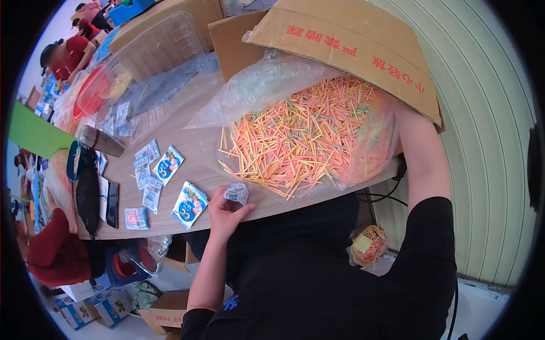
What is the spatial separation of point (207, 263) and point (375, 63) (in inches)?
21.61

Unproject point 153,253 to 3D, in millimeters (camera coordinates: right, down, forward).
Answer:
(-677, 479, 719)

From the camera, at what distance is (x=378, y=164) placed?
17.22 inches

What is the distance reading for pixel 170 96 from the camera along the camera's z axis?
0.474 meters

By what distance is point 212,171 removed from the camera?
1.422ft

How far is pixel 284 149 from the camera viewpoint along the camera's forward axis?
438 mm

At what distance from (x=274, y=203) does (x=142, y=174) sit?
16.43 inches

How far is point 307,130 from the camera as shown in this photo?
1.424 feet

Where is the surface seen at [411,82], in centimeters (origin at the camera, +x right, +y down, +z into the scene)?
(26.1, -16.2, 22.6)

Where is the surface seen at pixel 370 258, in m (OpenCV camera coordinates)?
(0.608, 0.575, 0.876)

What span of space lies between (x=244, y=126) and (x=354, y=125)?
0.303 meters

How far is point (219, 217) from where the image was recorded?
14.09 inches

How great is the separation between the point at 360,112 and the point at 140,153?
69.1 cm

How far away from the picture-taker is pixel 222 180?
0.436m

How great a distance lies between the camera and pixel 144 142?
17.57 inches

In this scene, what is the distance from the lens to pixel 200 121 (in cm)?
36.1

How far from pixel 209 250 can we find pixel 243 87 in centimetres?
37.2

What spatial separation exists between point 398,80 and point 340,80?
24.2 cm
